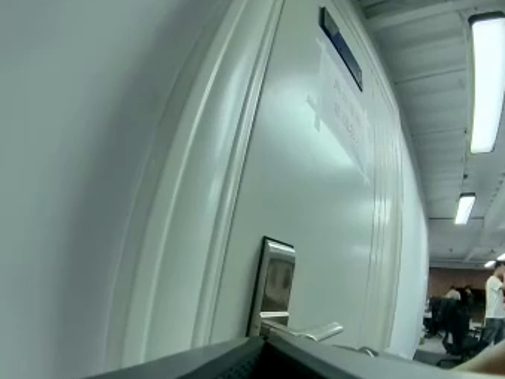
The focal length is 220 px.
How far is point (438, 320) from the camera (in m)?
2.258
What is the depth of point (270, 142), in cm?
31.5
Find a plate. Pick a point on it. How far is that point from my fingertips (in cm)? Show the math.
Where the fingertips would meet: pixel (268, 322), depth: about 11.0 cm
Plate: pixel (279, 284), depth: about 30.9 cm
Ahead = object depth - fingertip depth = 30.9 - 11.0 = 19.9 cm
Right of the fingertips: about 2.9 cm
Down from the fingertips: about 3.9 cm
Straight-line distance = sqrt(ahead^2 + right^2 + down^2) = sqrt(19.9^2 + 2.9^2 + 3.9^2) = 20.5 cm
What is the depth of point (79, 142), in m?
0.142
